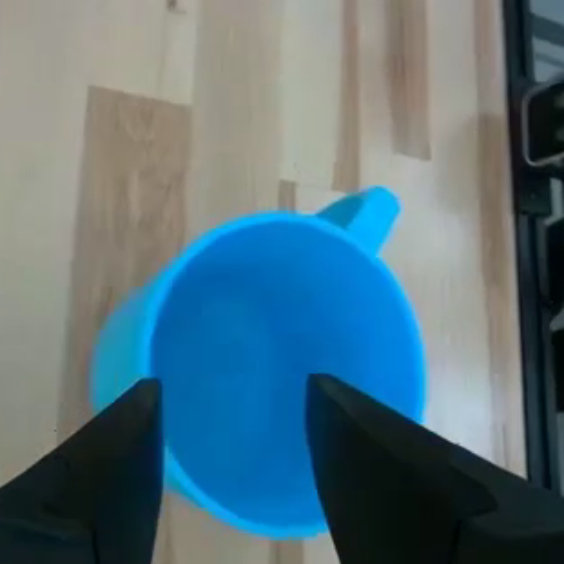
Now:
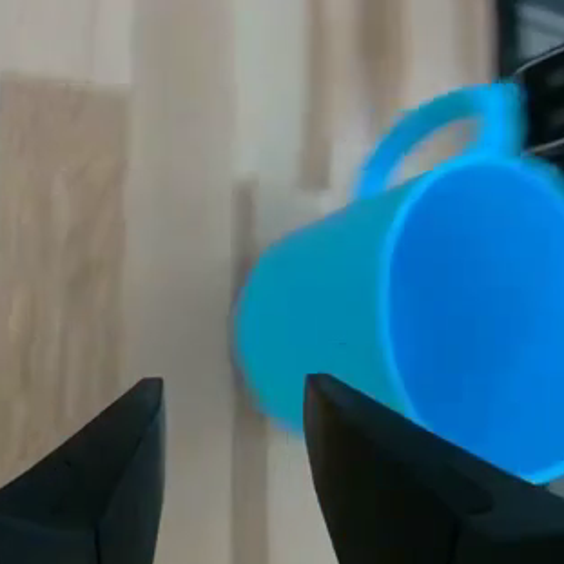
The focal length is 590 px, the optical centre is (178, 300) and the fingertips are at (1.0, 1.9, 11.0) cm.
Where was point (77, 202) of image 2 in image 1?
[147, 196]
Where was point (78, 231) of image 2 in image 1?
[148, 220]
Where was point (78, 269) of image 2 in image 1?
[147, 250]
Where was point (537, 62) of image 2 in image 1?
[544, 87]
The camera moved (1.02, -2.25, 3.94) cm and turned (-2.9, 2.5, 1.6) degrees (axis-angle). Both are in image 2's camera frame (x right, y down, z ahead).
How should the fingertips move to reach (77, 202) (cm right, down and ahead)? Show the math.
Same point in image 1: (147, 196)
Lens distortion: small
Without the rotation = (147, 196) rotated by (2.9, -2.5, -1.6) degrees = (117, 166)
Disparity in x = 117 - 77 = 40 px
Pixels from centre = 117 - 178 = -61 px
Depth = (focal length * move right - pixels from centre * move ahead) / disparity = (590 * 1.02 - (-61) * 3.94) / 40 = (601.8 - (-240.34)) / 40 = 842.14 / 40 = 21.1 cm
Right of the camera = (x - centre x) * depth / focal length = (77 - 178) * 21.1 / 590 = -3.6 cm
Down from the camera = (y - centre y) * depth / focal length = (202 - 300) * 21.1 / 590 = -3.5 cm
Offset = (right, down, depth) - fingertips = (-3.6, -3.5, 21.1) - (1.0, 1.9, 11.0) = (-4.6, -5.4, 10.1) cm
Is that point where the fingertips would close? no
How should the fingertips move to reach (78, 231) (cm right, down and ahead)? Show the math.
Same point in image 1: (148, 220)
Lens distortion: small
Without the rotation = (148, 220) rotated by (2.9, -2.5, -1.6) degrees = (119, 190)
Disparity in x = 119 - 78 = 41 px
Pixels from centre = 119 - 178 = -59 px
Depth = (focal length * move right - pixels from centre * move ahead) / disparity = (590 * 1.02 - (-59) * 3.94) / 41 = (601.8 - (-232.46)) / 41 = 834.26 / 41 = 20.3 cm
Right of the camera = (x - centre x) * depth / focal length = (78 - 178) * 20.3 / 590 = -3.4 cm
Down from the camera = (y - centre y) * depth / focal length = (231 - 300) * 20.3 / 590 = -2.4 cm
Offset = (right, down, depth) - fingertips = (-3.4, -2.4, 20.3) - (1.0, 1.9, 11.0) = (-4.4, -4.3, 9.3) cm
Is that point where the fingertips would close? no
